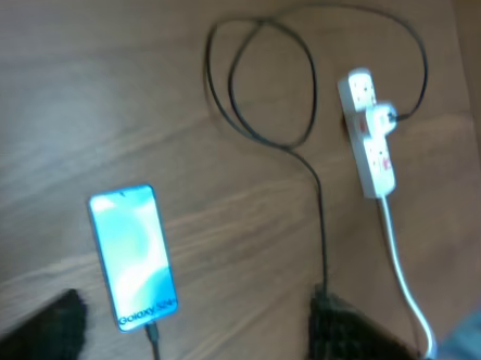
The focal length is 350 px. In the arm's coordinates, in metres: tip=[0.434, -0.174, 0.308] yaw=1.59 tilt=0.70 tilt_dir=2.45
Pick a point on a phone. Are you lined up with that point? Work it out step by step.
Phone: at (124, 209)
Spot straight below the gripper: (55, 226)
Error right in the image ≈ 0.071 m
Error up in the image ≈ 0.017 m
Image right, in the arm's axes = (cos(yaw), sin(yaw)) = (cos(1.59), sin(1.59)) = (-0.019, 1.000)
Image up, in the arm's axes = (-sin(yaw), cos(yaw)) = (-1.000, -0.019)
Move = error right × image right + error up × image up = 0.071 × (-0.019, 1.000) + 0.017 × (-1.000, -0.019) = (-0.018, 0.071) m
New position = tip + move = (0.434, -0.174) + (-0.018, 0.071) = (0.416, -0.103) m
Length of the move = √((-0.018)² + 0.071²) = 0.073 m
Lined up (within 0.02 m)? 0.073 ≥ 0.02, so no
